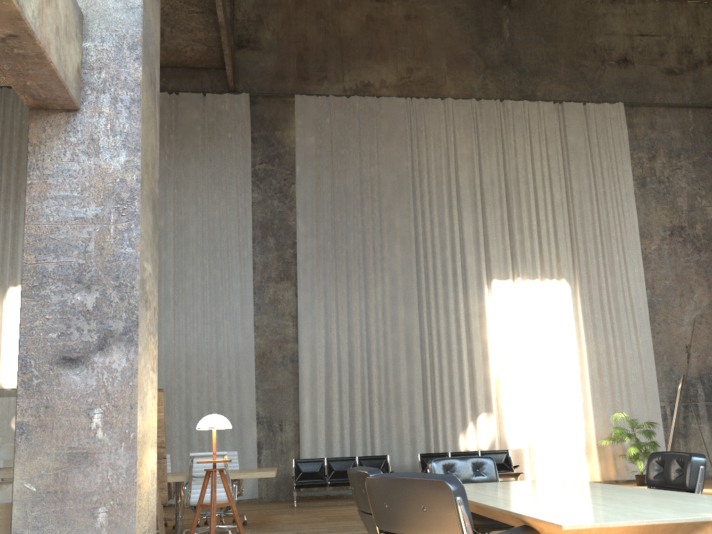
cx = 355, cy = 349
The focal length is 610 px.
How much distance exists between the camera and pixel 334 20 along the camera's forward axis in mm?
13984

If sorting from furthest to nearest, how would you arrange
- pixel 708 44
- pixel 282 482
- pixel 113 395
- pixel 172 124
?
pixel 708 44 > pixel 172 124 > pixel 282 482 > pixel 113 395

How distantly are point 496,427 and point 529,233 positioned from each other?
14.3 ft

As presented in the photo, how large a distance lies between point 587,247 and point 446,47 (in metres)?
5.68

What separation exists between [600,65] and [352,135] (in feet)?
21.0

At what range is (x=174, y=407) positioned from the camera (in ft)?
39.2

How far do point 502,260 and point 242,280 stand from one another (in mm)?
5610

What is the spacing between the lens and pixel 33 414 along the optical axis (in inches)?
148

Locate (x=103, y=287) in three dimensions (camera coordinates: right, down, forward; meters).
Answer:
(-1.62, -0.40, 3.92)

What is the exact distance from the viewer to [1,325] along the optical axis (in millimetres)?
11936

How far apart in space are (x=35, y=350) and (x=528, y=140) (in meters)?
12.6

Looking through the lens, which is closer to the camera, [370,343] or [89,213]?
[89,213]

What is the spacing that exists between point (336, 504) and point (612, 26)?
514 inches

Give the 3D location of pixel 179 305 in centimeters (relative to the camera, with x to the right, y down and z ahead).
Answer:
(-359, -89, 1238)

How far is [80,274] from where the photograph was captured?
3.92 m

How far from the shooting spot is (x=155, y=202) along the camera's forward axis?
454 cm

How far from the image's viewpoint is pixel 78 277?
3.92 metres

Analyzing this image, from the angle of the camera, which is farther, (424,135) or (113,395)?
(424,135)

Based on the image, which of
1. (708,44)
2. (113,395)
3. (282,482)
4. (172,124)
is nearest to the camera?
(113,395)

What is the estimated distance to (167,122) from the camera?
42.5ft

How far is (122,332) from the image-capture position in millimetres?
3895

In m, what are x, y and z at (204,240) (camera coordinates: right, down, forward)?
(-3.15, -2.27, 12.65)
